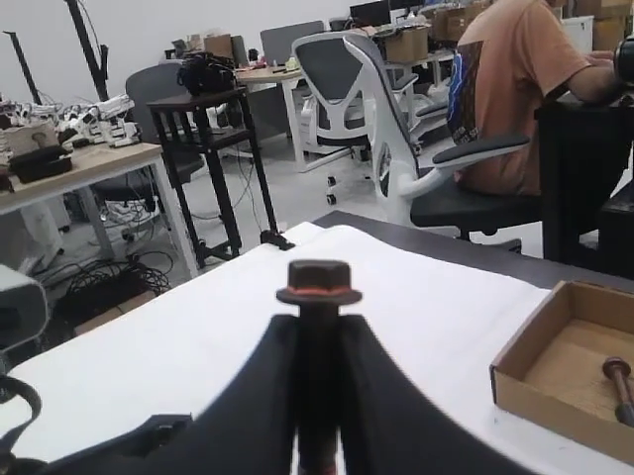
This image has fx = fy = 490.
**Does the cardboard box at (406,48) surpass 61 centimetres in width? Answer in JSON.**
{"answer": false}

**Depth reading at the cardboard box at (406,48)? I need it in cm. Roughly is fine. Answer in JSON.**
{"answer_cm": 329}

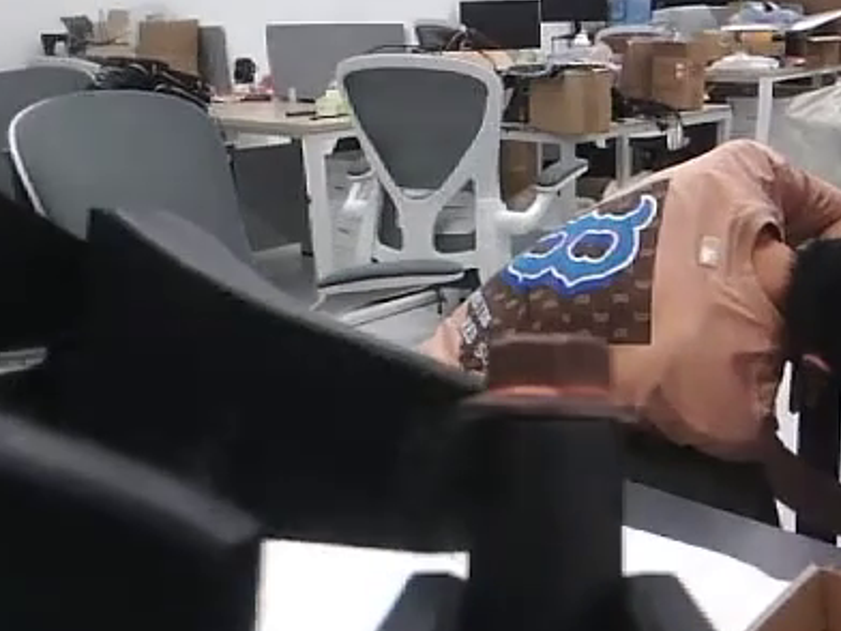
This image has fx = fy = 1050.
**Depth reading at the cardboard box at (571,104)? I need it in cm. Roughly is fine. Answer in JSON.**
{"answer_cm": 349}

